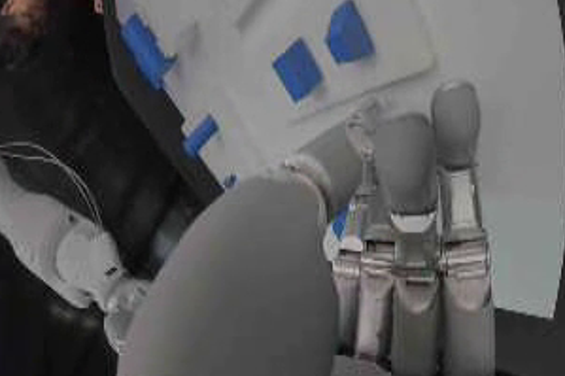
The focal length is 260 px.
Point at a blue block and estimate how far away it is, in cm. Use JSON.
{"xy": [348, 38], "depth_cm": 9.3}
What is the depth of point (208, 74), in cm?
21.7
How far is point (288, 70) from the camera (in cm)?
12.0
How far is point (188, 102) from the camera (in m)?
0.291
